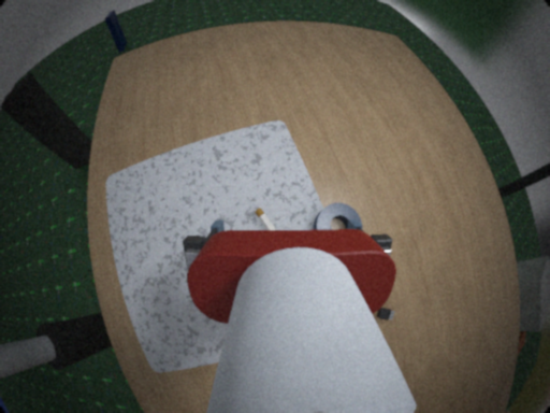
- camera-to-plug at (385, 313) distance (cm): 25.2
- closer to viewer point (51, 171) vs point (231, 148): point (231, 148)
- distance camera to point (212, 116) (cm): 32.2
